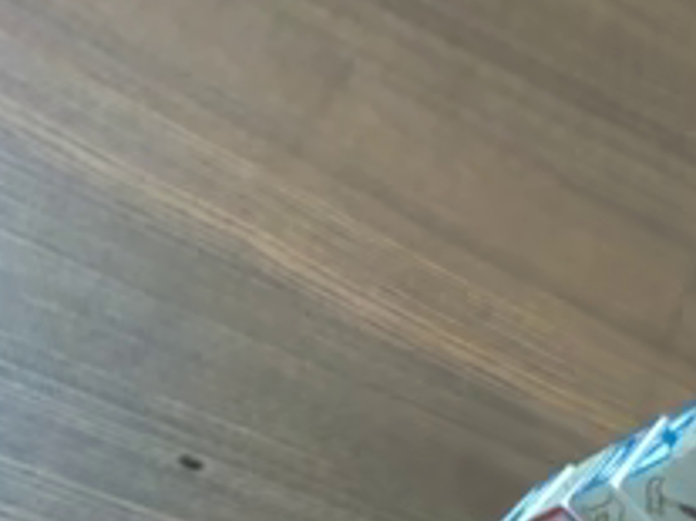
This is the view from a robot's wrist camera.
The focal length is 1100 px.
The distance from the camera to pixel (146, 156) is 15.9 inches.
Going straight from pixel (146, 156) to pixel (627, 472) covers 8.1 inches.
The distance between the camera and pixel (627, 472) comes out to 11.3 inches.
Of pixel (381, 18) and pixel (42, 173), the one farther from the camera is pixel (381, 18).
In this image, the depth of pixel (573, 62) is roughly 18.8 inches.
Pixel (596, 357) has a depth from the camera of 16.3 inches.
distance from pixel (42, 173) to pixel (573, 62) is roughly 8.7 inches
